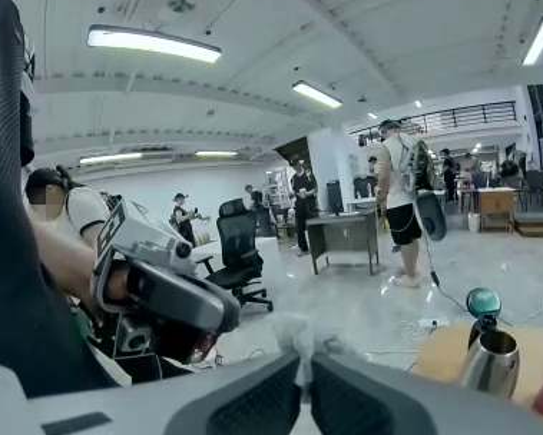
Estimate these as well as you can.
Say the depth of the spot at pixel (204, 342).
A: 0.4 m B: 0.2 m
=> B
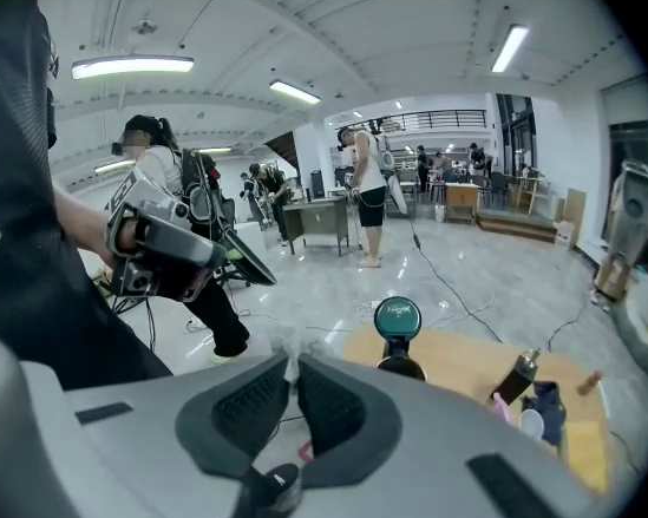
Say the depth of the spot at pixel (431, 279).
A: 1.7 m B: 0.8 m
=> A
